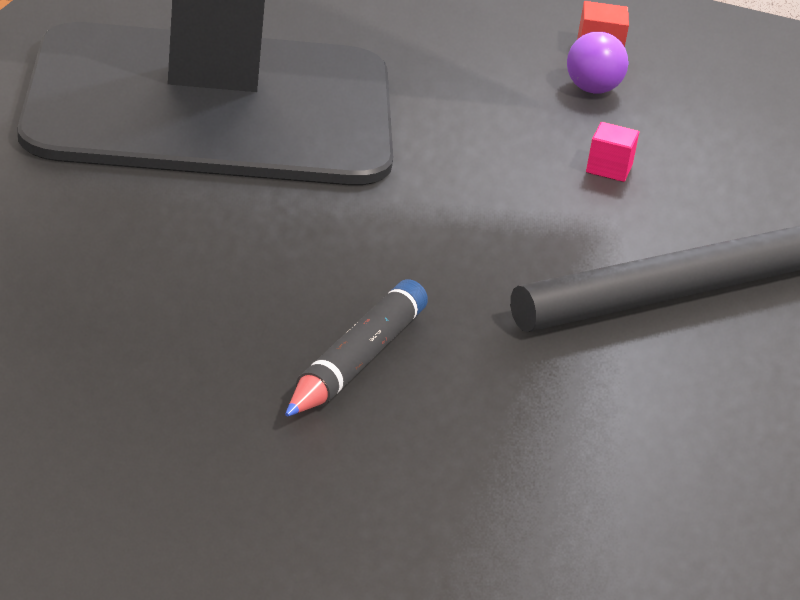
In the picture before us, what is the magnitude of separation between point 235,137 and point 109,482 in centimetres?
32.1

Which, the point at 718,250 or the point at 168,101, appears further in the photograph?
the point at 168,101

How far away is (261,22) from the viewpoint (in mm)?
1174

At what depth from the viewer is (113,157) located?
111.8 cm

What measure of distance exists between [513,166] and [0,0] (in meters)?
1.95

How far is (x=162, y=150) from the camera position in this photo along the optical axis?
1125 millimetres

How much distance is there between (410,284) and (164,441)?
0.17 metres

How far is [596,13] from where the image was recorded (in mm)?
1308

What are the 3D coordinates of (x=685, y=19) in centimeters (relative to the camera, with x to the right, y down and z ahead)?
(20.4, -20.0, 139.2)

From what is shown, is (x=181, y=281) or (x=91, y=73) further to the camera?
(x=91, y=73)

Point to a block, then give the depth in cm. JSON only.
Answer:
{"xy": [612, 151], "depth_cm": 116.9}

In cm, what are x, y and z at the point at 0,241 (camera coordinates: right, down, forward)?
(-21.4, -3.1, 104.2)

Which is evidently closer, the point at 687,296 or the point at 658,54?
the point at 687,296

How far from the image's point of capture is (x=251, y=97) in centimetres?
119.3

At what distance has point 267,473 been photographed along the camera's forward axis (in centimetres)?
90.2

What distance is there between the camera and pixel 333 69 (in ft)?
4.06

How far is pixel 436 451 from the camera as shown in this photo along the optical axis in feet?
3.05

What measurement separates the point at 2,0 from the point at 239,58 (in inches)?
73.85

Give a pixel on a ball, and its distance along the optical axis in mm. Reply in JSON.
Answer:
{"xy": [597, 62], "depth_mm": 1248}
